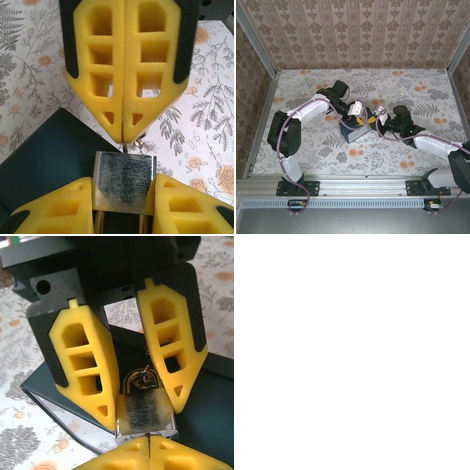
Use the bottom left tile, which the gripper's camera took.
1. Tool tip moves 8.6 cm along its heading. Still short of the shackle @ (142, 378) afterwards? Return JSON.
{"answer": false}
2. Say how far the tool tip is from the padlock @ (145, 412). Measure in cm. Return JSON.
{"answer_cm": 1.7}
